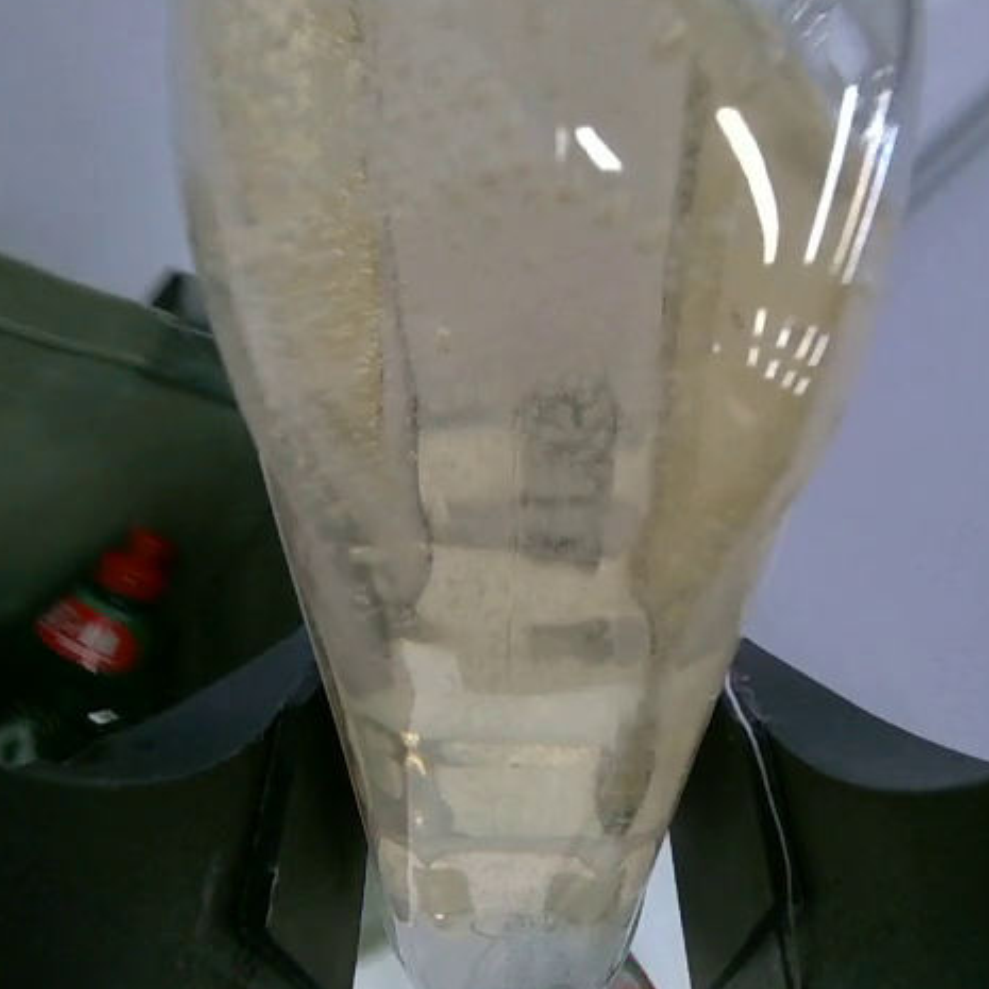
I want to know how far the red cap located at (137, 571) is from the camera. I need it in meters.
It's roughly 0.365 meters from the lens.
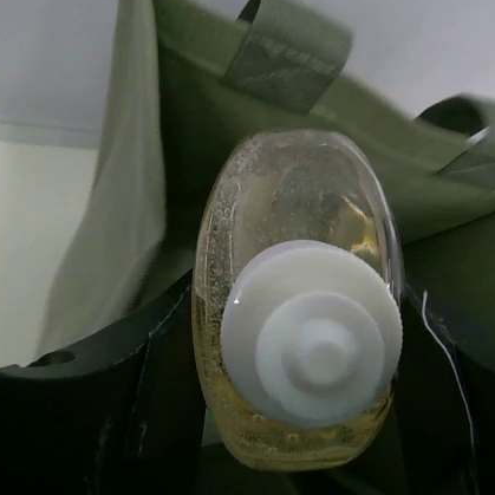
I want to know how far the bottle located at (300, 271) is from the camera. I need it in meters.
It's roughly 0.092 meters from the lens.
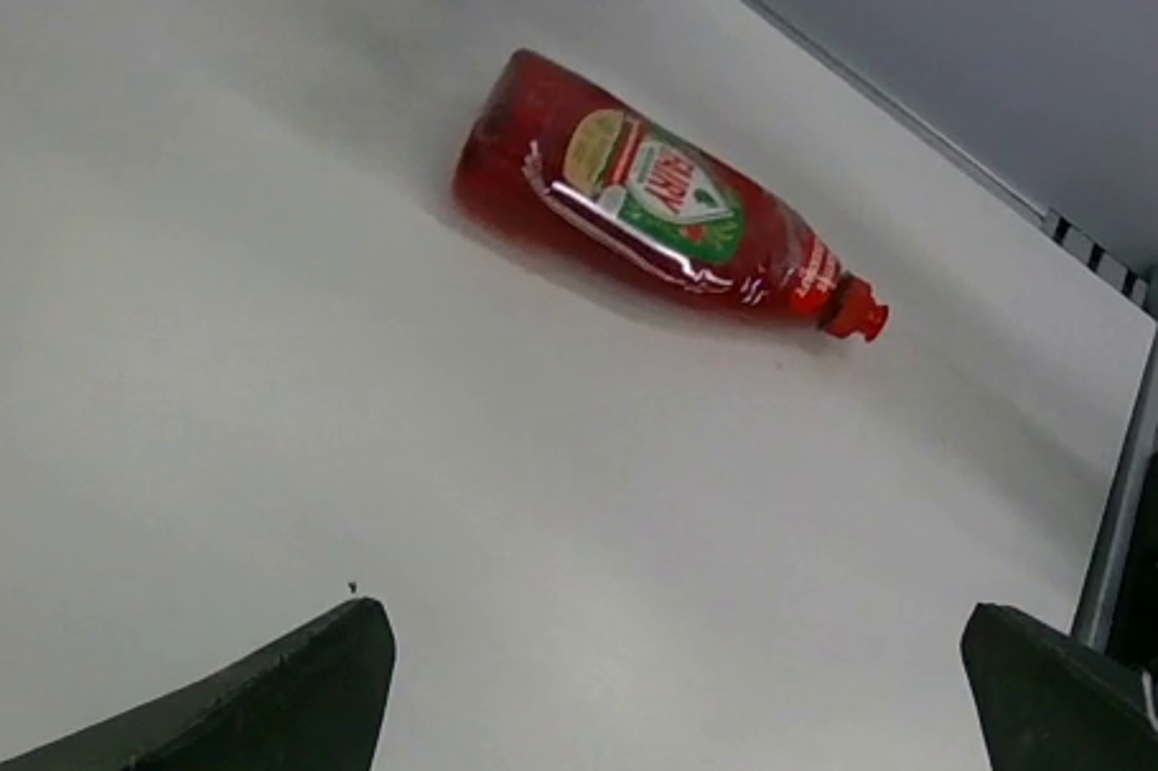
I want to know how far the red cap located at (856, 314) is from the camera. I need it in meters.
It's roughly 0.469 meters from the lens.
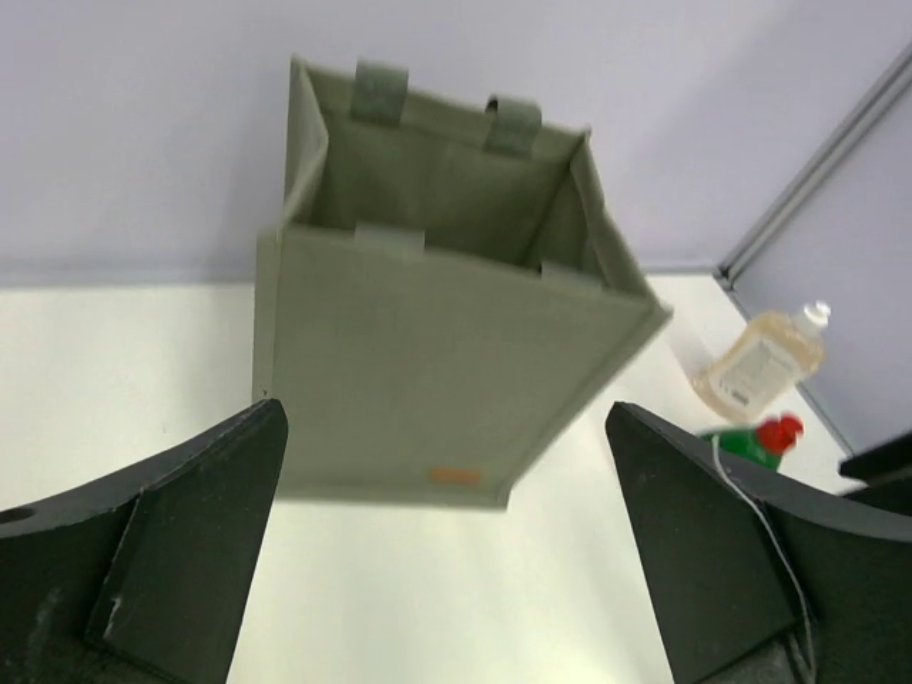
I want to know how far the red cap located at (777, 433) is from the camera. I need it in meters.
It's roughly 0.460 meters from the lens.
